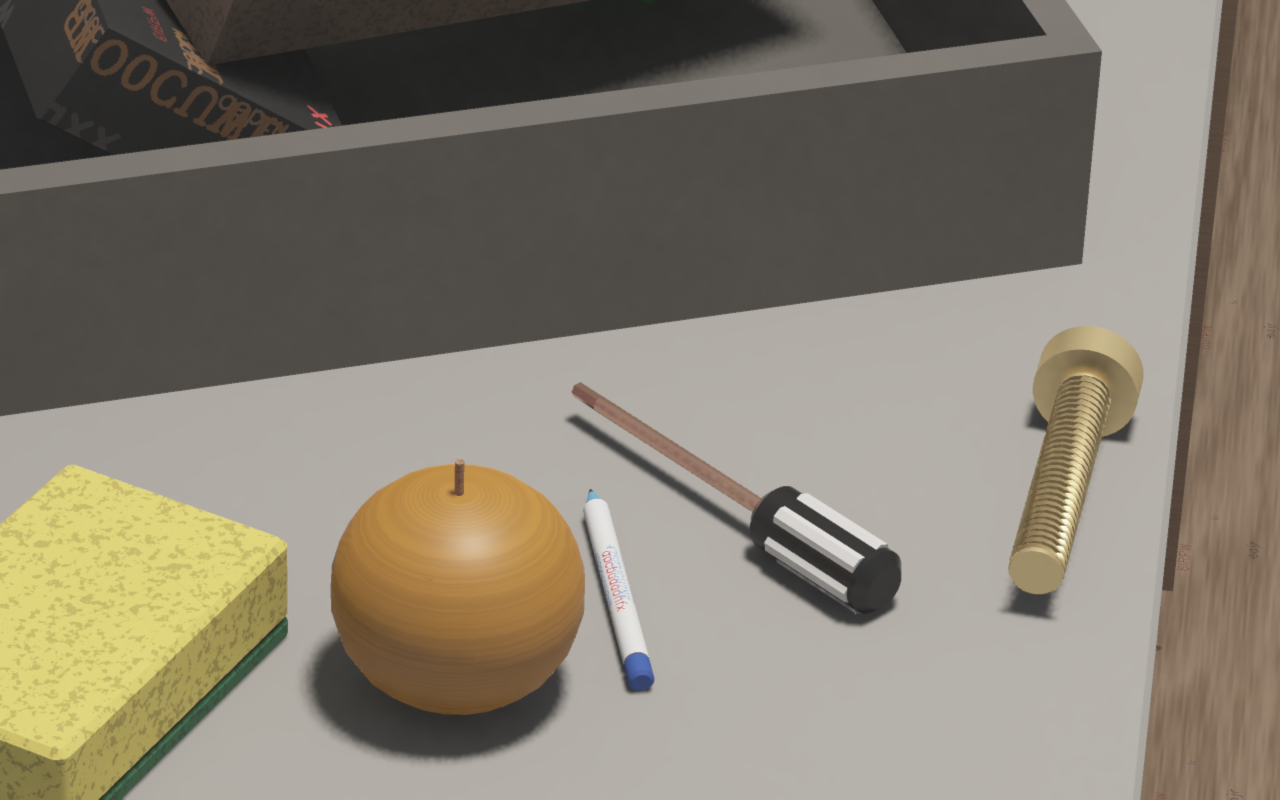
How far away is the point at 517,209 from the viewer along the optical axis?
1.495 meters

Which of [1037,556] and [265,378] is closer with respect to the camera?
[1037,556]

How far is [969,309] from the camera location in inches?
60.81

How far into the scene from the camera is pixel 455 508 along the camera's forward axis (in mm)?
1346

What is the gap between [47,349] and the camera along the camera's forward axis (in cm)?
147.5

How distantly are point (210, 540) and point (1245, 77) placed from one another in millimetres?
1954

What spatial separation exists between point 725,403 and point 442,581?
186 millimetres

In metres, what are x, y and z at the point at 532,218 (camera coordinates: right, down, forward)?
(-0.031, -0.053, 1.499)

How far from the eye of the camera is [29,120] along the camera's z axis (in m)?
1.611

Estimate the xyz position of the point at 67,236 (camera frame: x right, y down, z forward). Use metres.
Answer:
(-0.162, -0.046, 1.456)

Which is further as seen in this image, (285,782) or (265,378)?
(265,378)

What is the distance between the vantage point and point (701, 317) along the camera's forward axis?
1536 mm

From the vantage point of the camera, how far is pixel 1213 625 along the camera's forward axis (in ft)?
9.116

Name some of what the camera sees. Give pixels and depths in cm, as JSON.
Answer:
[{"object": "pen", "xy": [618, 593], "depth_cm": 141.0}]

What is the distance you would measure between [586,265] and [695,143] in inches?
1.94

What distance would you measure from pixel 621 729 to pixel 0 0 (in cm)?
33.8

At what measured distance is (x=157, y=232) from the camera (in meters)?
1.464
